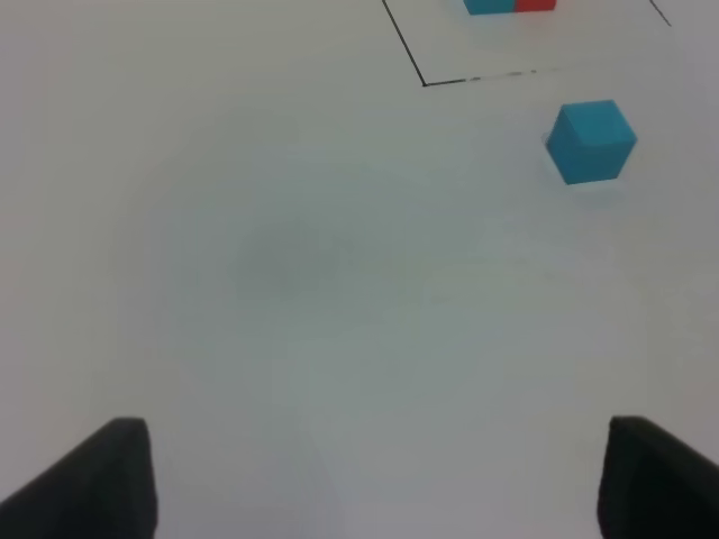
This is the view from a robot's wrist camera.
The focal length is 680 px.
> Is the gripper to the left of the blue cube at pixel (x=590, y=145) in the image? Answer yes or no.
yes
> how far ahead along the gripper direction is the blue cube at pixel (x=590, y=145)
around 33.9 cm
